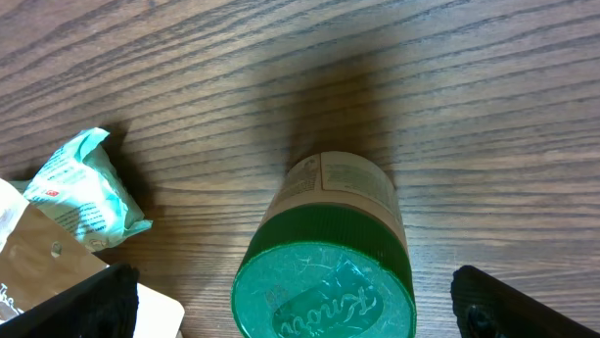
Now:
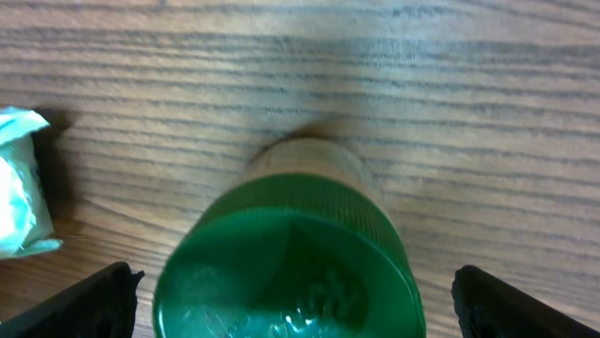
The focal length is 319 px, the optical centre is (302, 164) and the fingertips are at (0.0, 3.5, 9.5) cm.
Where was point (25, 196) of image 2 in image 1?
[114, 190]
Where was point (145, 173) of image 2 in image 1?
[192, 151]
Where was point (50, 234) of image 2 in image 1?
[143, 218]
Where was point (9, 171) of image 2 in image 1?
[96, 175]
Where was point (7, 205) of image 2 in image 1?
[105, 200]
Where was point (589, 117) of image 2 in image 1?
out of view
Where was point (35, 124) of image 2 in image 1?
[101, 136]
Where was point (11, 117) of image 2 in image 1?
[84, 136]
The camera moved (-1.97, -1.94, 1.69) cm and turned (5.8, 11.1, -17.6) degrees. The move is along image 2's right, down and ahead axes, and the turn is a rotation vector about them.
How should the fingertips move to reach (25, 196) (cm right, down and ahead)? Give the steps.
Same point in image 1: (114, 190)
Lens distortion: small
With the camera's turn undone = (114, 190) rotated by (-5.8, -11.1, 17.6) degrees = (14, 151)
Parallax in y = 151 - 196 = -45 px
Pixels from centre = 151 - 164 = -13 px
Depth = (focal length · move down - pixels from centre · move ahead) / parallax = (319 · (-1.94) - (-13) · 1.69) / (-45) = (-618.86 - (-21.97)) / (-45) = -596.89 / (-45) = 13.3 cm
Right of the camera ≈ -11.7 cm
Down from the camera ≈ 1.4 cm
Offset = (right, down, depth) - fingertips = (-11.7, 1.4, 13.3) - (0.0, 3.5, 9.5) = (-11.7, -2.1, 3.8) cm
Between the fingers? no
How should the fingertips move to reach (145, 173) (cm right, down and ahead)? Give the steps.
Same point in image 1: (192, 151)
Lens distortion: small
With the camera's turn undone = (192, 151) rotated by (-5.8, -11.1, 17.6) degrees = (124, 138)
Parallax in y = 138 - 173 = -35 px
Pixels from centre = 138 - 164 = -26 px
Depth = (focal length · move down - pixels from centre · move ahead) / parallax = (319 · (-1.94) - (-26) · 1.69) / (-35) = (-618.86 - (-43.94)) / (-35) = -574.92 / (-35) = 16.4 cm
Right of the camera = (x - centre x) · depth / focal length = (145 - 302) · 16.4 / 319 = -8.1 cm
Down from the camera = (y - centre y) · depth / focal length = (173 - 164) · 16.4 / 319 = 0.5 cm
Offset = (right, down, depth) - fingertips = (-8.1, 0.5, 16.4) - (0.0, 3.5, 9.5) = (-8.1, -3.0, 6.9) cm
Between the fingers? no
